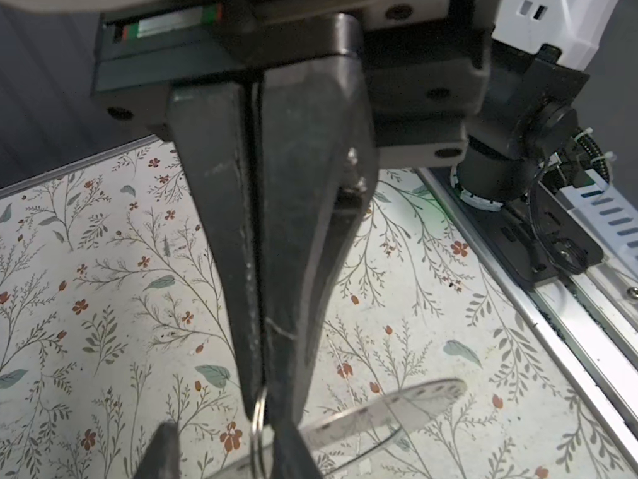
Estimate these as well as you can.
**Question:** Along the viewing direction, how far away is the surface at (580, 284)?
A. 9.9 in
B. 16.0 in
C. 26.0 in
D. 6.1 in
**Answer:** B

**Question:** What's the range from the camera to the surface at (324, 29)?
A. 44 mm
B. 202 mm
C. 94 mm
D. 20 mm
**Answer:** C

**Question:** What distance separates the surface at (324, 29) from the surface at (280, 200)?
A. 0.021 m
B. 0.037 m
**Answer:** B

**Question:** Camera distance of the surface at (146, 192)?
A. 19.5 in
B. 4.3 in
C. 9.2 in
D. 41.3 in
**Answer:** A

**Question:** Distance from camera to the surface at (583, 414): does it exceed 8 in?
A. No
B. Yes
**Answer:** B

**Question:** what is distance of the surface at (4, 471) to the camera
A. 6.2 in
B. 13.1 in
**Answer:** B

